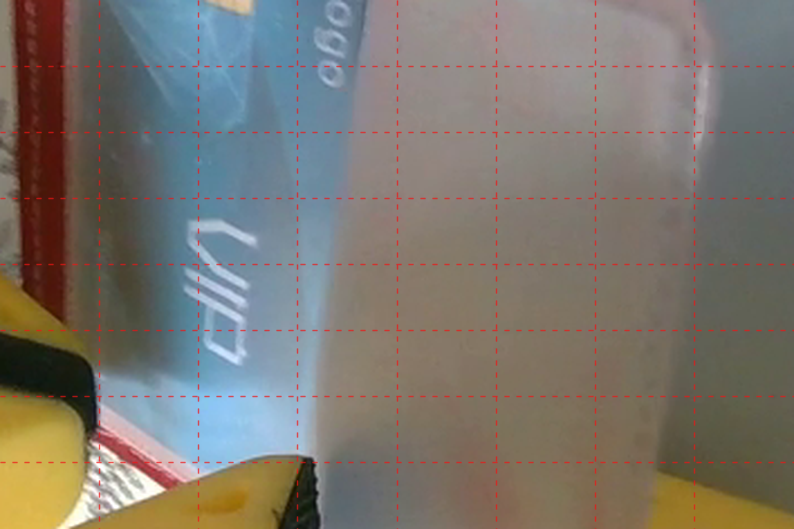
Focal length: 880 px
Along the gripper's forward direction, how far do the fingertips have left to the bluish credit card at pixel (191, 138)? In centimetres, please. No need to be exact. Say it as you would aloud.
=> Four centimetres.
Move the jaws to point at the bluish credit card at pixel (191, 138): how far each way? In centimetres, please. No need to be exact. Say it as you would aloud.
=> Three centimetres to the left; three centimetres up.
